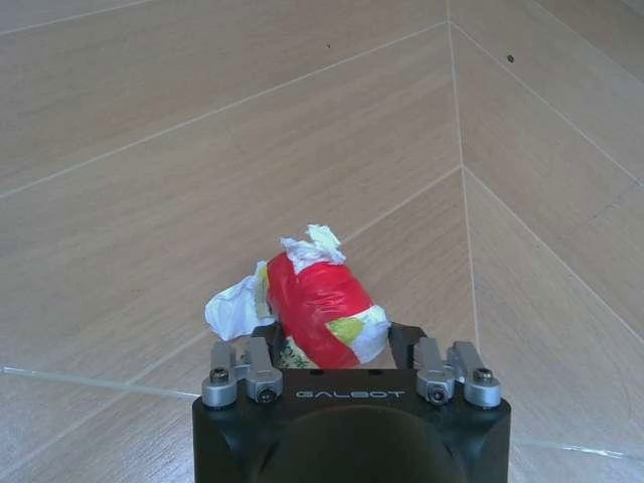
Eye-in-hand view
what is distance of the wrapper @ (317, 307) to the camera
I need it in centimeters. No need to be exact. 18 cm
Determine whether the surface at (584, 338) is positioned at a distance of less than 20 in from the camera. yes
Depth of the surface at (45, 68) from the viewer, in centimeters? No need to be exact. 28 cm
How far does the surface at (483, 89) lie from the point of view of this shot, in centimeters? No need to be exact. 37 cm
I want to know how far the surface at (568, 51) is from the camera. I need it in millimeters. 426 mm
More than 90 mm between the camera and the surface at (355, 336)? yes
